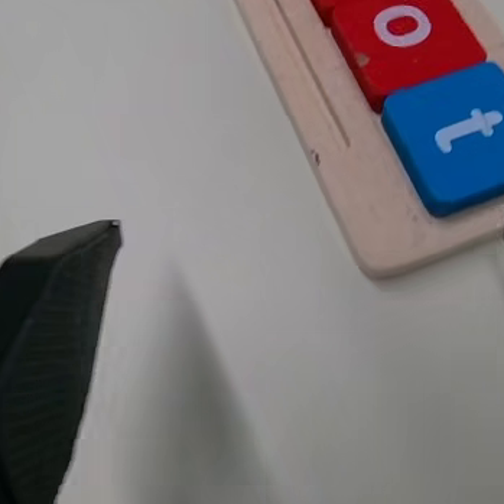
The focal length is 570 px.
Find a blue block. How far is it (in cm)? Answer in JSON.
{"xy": [470, 142], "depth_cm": 12.7}
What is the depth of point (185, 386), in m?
0.126
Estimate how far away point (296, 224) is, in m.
0.139
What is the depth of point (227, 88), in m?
0.158
